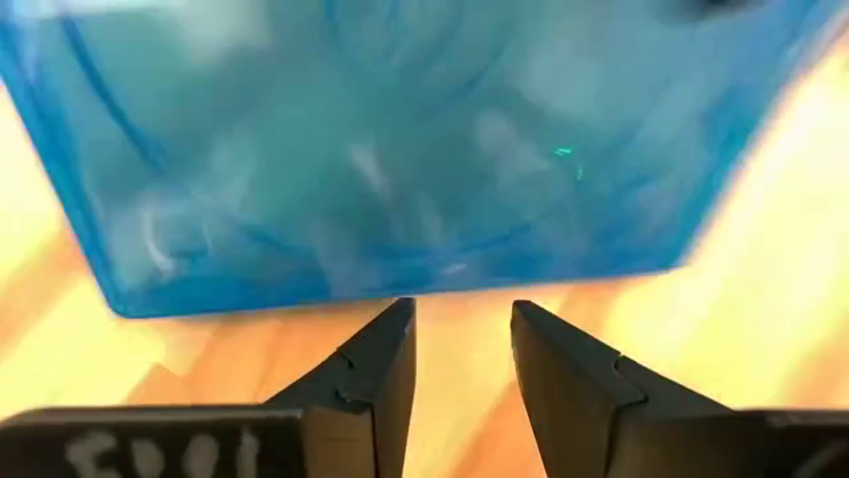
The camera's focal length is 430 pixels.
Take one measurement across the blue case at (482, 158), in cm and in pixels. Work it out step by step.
Physical size: about 28.9 cm
Opposite edges: (43, 158), (738, 158)
Size in the image = 738 - 43 = 695 px
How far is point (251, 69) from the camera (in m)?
0.146
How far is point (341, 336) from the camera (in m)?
0.156
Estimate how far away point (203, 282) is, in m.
0.144
